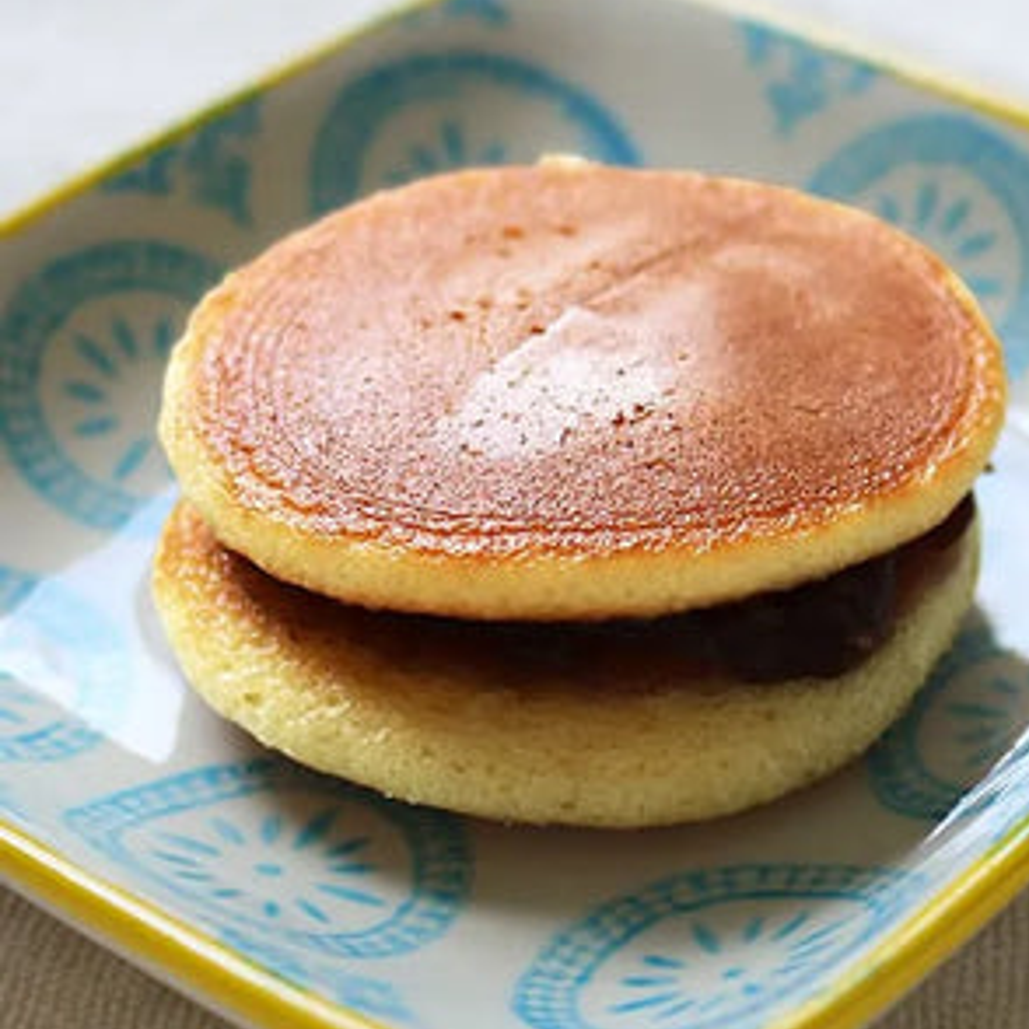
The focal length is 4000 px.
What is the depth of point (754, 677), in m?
0.373
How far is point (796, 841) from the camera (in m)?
0.373
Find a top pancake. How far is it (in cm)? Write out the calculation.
Pixel: (582, 393)
Opposite edges: (162, 414), (1002, 379)
Size in the image = √((1002 - 162)² + (414 - 379)²) = 841 px
Physical size ≈ 8.0 cm
Depth = focal length · physical size / size in the image = 4000 · 8.0 / 841 = 38.0 cm
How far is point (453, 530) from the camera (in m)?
0.365
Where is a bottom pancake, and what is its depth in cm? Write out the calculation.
Pixel: (537, 694)
Opposite edges: (187, 673), (894, 715)
Size in the image = √((894 - 187)² + (715 - 673)²) = 708 px
Physical size ≈ 6.6 cm
Depth = focal length · physical size / size in the image = 4000 · 6.6 / 708 = 37.3 cm
